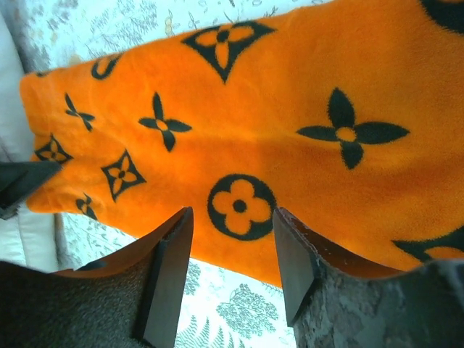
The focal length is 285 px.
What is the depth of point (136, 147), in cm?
29.3
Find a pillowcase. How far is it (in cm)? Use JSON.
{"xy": [290, 109], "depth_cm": 18.2}
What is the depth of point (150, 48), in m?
0.240
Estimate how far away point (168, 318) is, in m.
0.096
